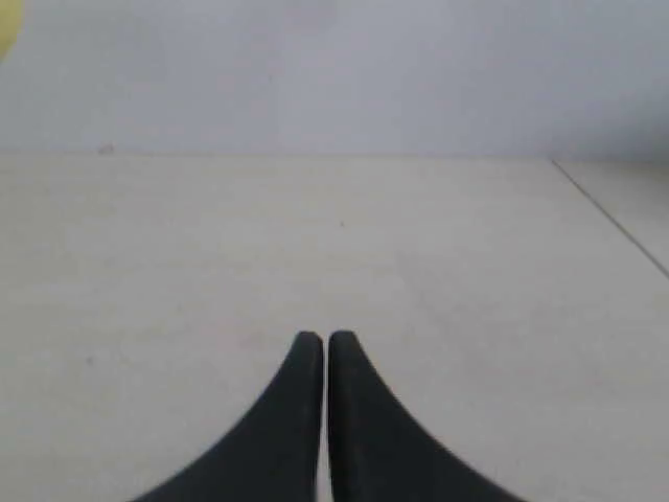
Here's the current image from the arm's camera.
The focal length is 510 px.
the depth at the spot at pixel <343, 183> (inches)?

24.1

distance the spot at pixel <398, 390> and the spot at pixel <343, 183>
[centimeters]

31.4

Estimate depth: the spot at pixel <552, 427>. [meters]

0.326

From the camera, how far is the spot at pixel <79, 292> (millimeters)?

420

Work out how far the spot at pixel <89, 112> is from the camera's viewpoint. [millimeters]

621

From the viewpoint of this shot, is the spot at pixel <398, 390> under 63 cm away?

yes

